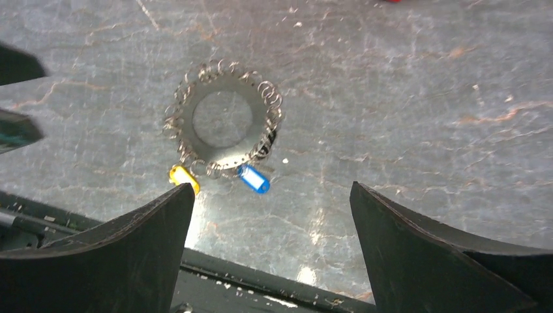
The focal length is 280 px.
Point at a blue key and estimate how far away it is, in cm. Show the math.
Pixel: (253, 179)
Edge pixels: (239, 167), (267, 190)
Apparent size = sqrt((267 - 239)^2 + (190 - 167)^2) = 36 px
True size: about 5.0 cm
Depth = focal length * true size / apparent size = 280 * 5.0 / 36 = 38.9 cm
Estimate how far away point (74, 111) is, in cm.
40.9
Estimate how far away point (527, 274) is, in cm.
4.8
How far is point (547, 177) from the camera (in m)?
0.376
